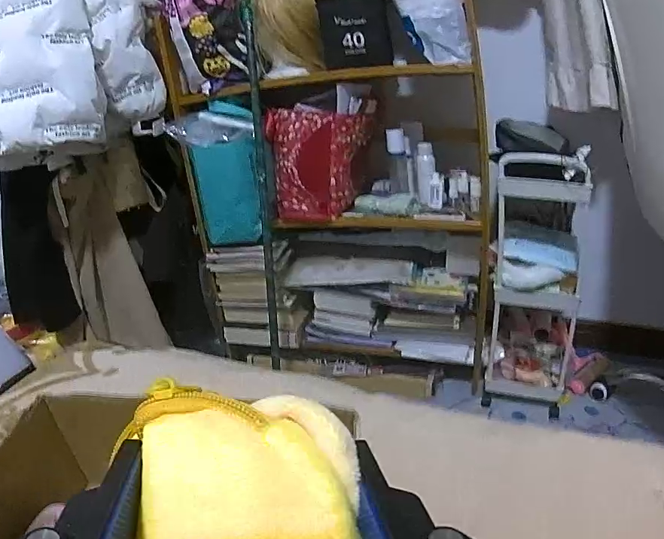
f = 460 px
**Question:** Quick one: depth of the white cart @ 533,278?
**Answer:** Depth: 888 mm.

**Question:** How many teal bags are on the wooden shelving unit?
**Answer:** There is one teal bag on the shelving unit.

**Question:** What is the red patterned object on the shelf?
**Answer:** It is a red bag with a light pattern.

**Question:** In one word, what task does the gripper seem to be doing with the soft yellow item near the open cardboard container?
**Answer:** Packing

